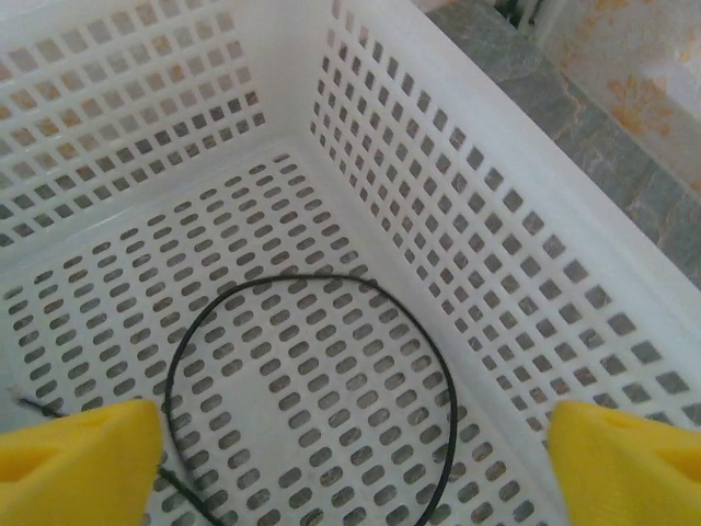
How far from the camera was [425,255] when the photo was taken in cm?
20.2

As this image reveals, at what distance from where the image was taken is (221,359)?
0.208 m

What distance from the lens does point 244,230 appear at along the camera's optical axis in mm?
234

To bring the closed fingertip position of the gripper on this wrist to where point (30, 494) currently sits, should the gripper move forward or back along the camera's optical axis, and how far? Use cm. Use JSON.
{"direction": "back", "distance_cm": 3.4}

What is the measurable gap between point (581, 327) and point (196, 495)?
17.1 centimetres

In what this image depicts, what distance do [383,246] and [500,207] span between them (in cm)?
8.1

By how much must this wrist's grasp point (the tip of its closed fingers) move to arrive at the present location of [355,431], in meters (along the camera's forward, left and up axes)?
(0.103, 0.000, -0.044)

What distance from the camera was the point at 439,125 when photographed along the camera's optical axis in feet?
0.546

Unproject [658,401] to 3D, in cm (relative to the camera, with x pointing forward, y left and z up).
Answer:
(13.2, -9.4, -4.4)

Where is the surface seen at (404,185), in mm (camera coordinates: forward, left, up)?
(199, -23, 34)

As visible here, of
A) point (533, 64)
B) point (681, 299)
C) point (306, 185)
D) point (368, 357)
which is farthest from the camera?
point (533, 64)

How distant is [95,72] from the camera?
18.7 cm

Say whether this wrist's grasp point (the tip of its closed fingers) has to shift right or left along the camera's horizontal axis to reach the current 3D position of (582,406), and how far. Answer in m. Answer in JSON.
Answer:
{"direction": "right", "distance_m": 0.045}

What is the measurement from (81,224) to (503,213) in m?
0.214

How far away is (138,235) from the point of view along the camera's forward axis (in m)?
0.232

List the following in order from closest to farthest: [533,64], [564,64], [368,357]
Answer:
[368,357] → [533,64] → [564,64]

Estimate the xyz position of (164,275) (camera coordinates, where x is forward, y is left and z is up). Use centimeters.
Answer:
(22.3, 10.0, -0.8)

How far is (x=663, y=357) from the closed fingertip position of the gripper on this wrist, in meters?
0.096

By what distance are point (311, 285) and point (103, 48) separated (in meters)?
0.141

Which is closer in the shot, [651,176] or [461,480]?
[461,480]

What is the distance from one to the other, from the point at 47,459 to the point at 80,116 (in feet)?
0.584

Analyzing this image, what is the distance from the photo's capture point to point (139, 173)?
0.232 metres

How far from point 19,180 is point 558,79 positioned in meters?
0.324

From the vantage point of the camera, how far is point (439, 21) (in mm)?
315

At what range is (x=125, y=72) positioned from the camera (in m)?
0.193

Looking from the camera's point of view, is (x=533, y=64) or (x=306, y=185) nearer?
(x=306, y=185)

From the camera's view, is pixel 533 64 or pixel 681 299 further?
pixel 533 64
